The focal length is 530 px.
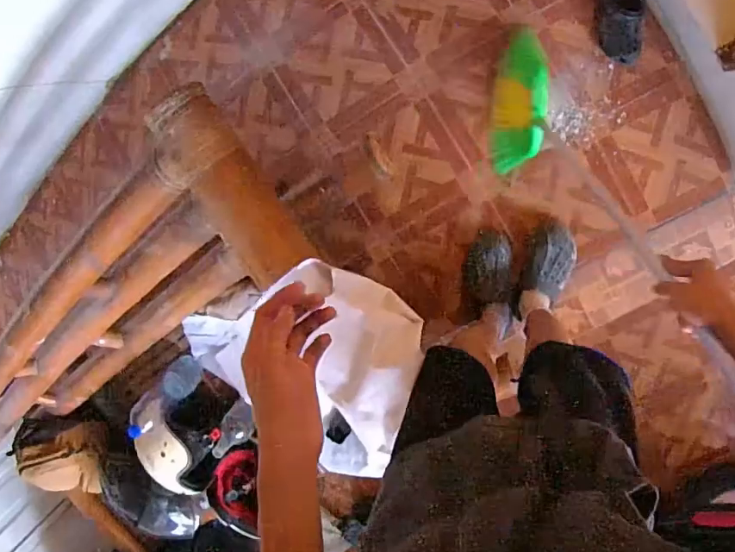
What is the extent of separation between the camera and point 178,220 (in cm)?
93.4

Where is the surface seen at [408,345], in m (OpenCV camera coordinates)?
(0.061, 0.103, 0.788)

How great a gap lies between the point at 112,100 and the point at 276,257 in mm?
1063

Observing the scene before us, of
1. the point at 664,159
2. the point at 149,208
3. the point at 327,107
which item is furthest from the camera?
the point at 327,107

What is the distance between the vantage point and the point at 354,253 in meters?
1.37

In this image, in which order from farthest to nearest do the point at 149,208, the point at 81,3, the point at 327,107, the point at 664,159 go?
the point at 327,107 → the point at 664,159 → the point at 81,3 → the point at 149,208

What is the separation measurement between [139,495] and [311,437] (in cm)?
127.2

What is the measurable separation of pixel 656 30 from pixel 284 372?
3.780 feet

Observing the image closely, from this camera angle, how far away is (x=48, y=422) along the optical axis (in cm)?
137.1

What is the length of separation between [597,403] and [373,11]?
103.0cm

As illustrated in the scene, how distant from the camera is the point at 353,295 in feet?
2.70

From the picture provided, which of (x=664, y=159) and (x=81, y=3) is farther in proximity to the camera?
(x=664, y=159)

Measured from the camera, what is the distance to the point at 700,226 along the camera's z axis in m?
1.14

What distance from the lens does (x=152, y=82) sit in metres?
1.37

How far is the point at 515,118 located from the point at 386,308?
2.076 feet

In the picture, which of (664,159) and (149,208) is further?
(664,159)

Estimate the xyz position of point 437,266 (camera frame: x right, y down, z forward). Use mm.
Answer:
(175, -24, 1323)

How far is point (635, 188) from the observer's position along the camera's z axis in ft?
3.77

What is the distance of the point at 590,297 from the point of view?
128.0cm

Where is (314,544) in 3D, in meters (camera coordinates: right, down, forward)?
(-0.050, 0.224, 0.406)

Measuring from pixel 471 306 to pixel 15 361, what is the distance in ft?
3.76

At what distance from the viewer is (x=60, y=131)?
1.41 metres
